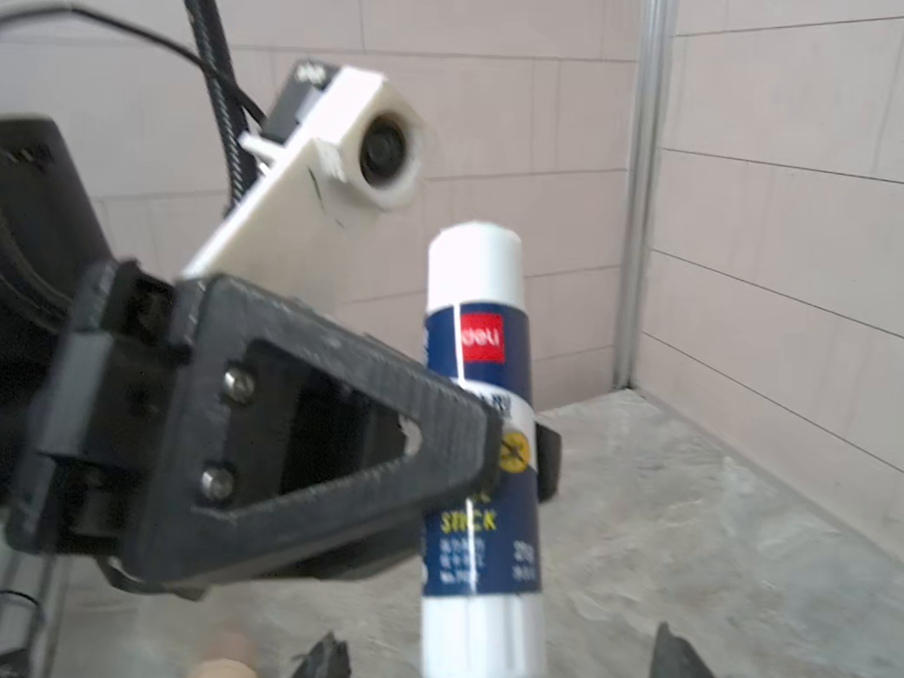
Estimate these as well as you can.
Give the along-axis distance from the fingertip plane to the white glue stick at pixel [485, 615]. Measure in mm. Roughly is fine.
15 mm

Sideways adjustment for the white glue stick at pixel [485, 615] (mm)? Roughly is fine.
left by 1 mm

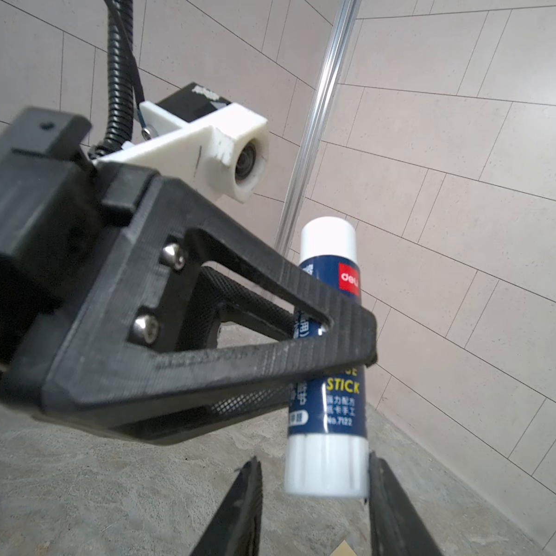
Give the along-axis distance from the fingertip plane to the blue-and-white plastic glue stick at pixel [328, 415]. Measure in mm. Roughly is fine.
5 mm

Sideways adjustment for the blue-and-white plastic glue stick at pixel [328, 415] (mm)? Roughly is fine.
right by 5 mm

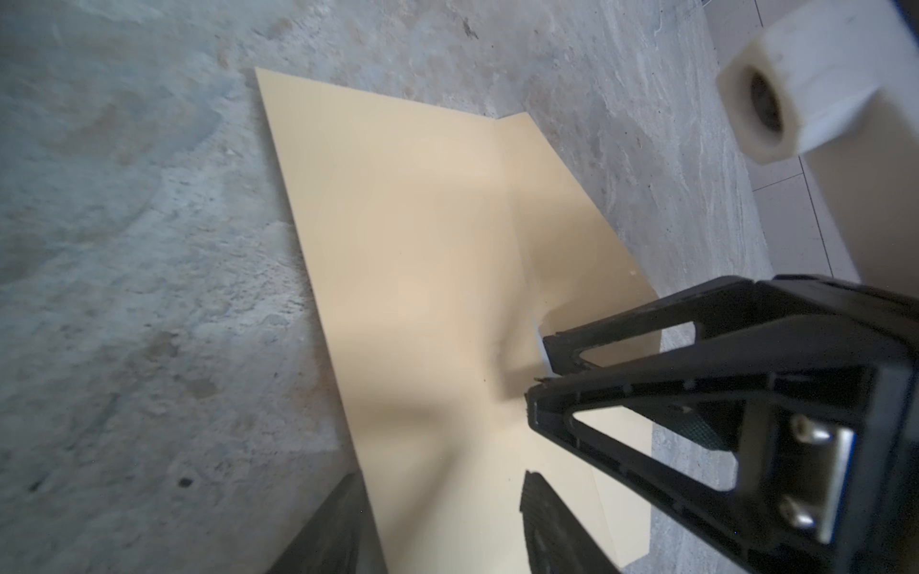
Give the along-axis distance from the fingertip plane to the plain tan paper envelope at pixel [461, 246].
[A] 70 mm
[B] 103 mm
[A]

Sideways adjustment for the plain tan paper envelope at pixel [461, 246] (mm)? Roughly is fine.
right by 9 mm

